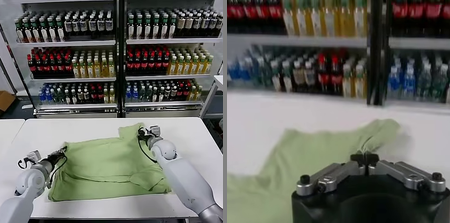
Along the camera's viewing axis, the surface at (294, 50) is 1371 millimeters out.
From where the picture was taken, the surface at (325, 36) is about 1048 millimeters away.
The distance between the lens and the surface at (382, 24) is 844 millimeters.
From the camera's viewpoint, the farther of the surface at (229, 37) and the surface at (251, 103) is the surface at (229, 37).
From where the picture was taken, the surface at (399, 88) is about 1046 millimeters away.
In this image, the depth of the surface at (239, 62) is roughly 1281 millimeters.
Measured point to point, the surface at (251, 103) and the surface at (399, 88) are 834 millimeters apart.
